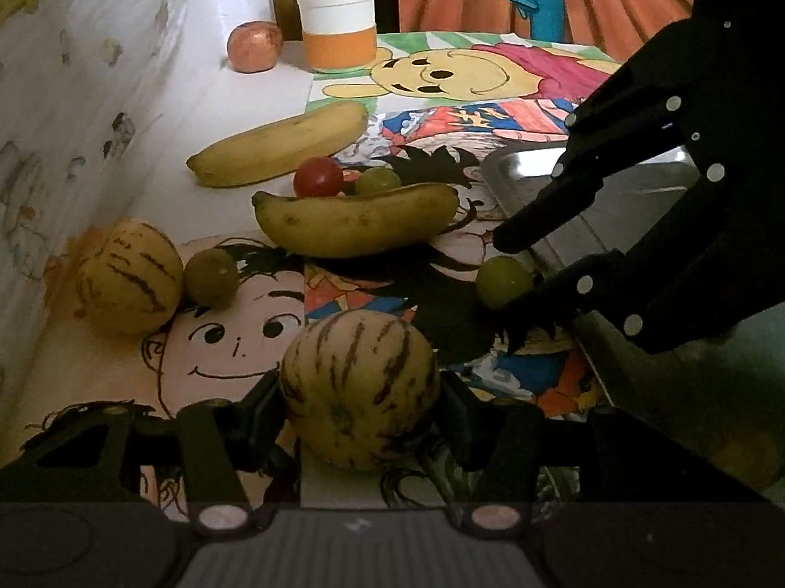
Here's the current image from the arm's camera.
The physical width of the striped melon located at (x=360, y=374) comes out to 4.7cm.
The actual distance between the small red tomato located at (x=318, y=176) and the striped melon located at (x=360, y=374) is close to 16.6cm.
